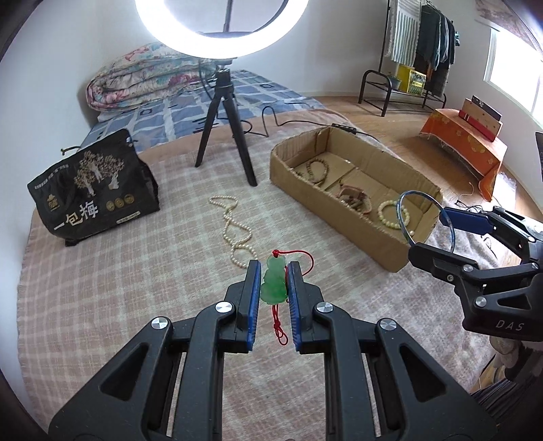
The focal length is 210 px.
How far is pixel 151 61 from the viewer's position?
2.158 feet

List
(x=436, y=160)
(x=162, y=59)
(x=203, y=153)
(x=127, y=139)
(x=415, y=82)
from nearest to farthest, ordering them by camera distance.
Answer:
(x=127, y=139) → (x=203, y=153) → (x=162, y=59) → (x=436, y=160) → (x=415, y=82)

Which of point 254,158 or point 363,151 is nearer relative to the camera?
point 363,151

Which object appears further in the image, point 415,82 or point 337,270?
point 415,82

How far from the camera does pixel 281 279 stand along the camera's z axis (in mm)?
115

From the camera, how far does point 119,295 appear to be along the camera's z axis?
0.210m

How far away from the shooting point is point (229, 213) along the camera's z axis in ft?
1.017

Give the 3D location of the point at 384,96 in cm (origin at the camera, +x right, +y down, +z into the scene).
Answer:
(131.3, -137.7, 192.2)

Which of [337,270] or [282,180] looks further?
[282,180]

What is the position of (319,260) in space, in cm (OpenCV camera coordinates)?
(6.0, 5.9, 25.8)

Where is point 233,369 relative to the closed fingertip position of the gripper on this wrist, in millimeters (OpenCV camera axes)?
(-39, 126, 38)

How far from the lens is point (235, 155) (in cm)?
42.1

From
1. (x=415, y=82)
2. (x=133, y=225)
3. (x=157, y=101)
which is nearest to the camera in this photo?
(x=133, y=225)

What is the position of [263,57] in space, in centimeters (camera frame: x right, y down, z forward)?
(-6.6, -122.8, 130.3)

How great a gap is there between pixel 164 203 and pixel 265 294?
0.289 m

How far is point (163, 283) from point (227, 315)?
20.8 centimetres

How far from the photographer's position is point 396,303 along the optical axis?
0.214 meters

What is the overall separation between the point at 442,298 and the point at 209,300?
0.318m

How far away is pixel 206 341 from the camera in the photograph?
0.056 metres

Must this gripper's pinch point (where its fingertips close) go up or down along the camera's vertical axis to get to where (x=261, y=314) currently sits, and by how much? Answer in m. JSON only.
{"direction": "down", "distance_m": 0.076}

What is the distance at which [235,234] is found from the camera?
0.941 feet

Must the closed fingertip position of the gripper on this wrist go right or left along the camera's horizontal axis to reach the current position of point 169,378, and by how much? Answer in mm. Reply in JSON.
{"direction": "left", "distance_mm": 34}

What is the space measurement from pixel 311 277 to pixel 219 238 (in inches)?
5.25

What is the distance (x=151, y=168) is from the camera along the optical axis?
0.390m

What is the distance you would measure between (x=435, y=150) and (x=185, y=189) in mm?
1731

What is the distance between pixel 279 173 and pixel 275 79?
1.580m

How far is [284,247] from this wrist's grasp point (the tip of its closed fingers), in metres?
0.142
